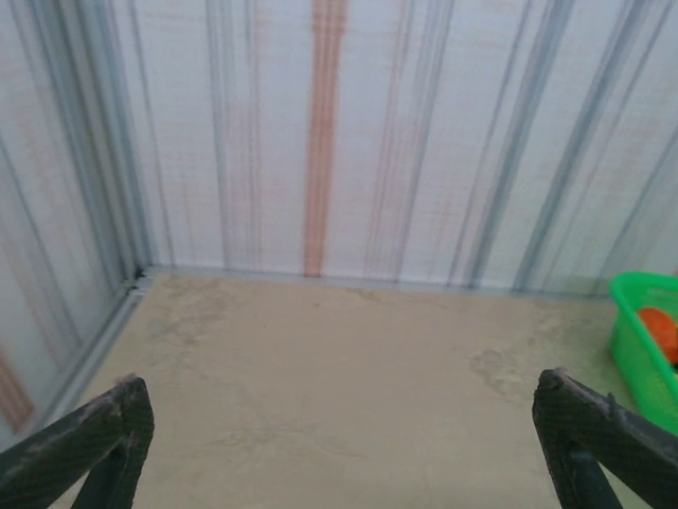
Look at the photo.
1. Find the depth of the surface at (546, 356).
54.9 cm
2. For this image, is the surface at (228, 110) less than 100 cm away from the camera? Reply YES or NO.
YES
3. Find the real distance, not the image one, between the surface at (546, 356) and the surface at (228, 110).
53.4 cm
